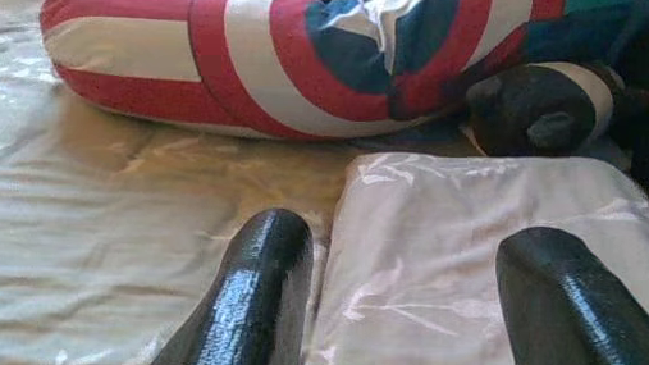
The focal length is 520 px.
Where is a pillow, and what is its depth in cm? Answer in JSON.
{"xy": [241, 59], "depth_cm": 66.6}
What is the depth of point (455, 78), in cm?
72.2
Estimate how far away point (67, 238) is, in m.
0.574
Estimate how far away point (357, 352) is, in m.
0.399
